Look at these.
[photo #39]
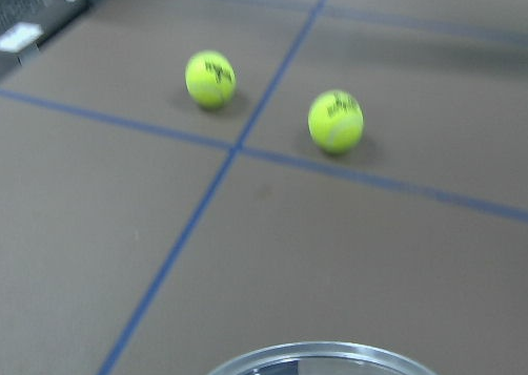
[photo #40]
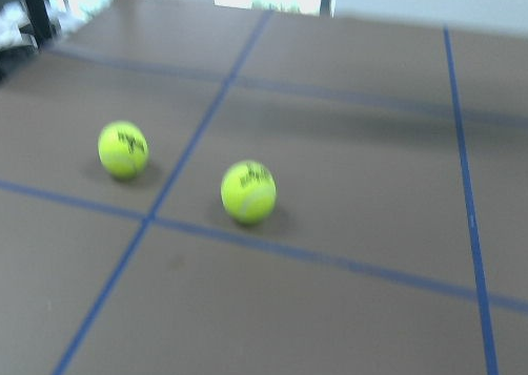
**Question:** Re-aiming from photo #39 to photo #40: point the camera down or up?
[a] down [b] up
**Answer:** b

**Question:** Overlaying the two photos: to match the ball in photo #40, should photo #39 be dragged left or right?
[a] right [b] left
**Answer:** b

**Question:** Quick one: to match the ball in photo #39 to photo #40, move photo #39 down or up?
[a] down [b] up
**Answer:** a

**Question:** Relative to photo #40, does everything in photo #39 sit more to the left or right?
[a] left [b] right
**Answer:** b

